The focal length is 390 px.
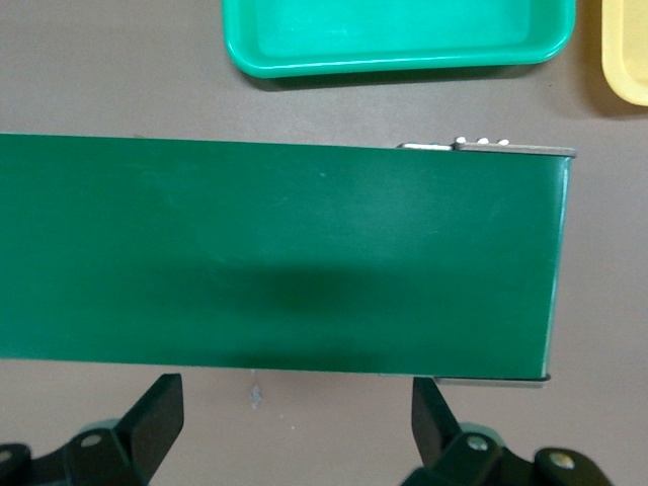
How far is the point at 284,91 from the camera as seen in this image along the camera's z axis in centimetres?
31.0

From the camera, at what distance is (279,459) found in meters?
0.35

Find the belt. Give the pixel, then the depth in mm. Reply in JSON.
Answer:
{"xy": [284, 263], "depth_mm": 255}

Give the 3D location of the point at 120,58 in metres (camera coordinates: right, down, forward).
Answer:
(-0.163, -0.148, 0.308)

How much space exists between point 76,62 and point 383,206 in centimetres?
27.1

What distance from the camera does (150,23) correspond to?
305mm

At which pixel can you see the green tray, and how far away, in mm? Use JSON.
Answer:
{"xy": [394, 63], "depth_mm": 284}

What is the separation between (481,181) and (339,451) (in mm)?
260

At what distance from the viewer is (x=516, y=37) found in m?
0.30

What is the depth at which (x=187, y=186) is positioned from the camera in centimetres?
24.9

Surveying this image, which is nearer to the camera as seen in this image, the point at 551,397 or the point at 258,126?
the point at 258,126

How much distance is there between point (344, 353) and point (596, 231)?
0.24 m

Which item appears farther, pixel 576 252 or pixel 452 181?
pixel 576 252

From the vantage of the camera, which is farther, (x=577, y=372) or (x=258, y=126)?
(x=577, y=372)

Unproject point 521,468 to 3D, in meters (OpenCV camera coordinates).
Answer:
(0.051, 0.058, 0.101)

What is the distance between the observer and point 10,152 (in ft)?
0.81

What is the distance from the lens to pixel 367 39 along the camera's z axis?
30.4 centimetres

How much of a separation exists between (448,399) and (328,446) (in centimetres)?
11.3

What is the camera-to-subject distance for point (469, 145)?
0.25 metres
